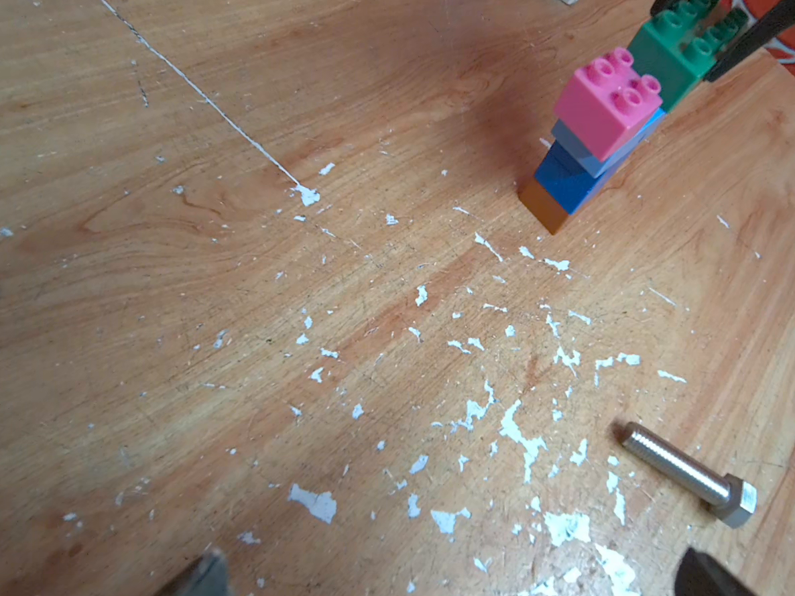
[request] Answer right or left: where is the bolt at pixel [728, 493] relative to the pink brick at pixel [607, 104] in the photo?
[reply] right
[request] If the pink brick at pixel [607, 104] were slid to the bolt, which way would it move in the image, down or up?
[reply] down
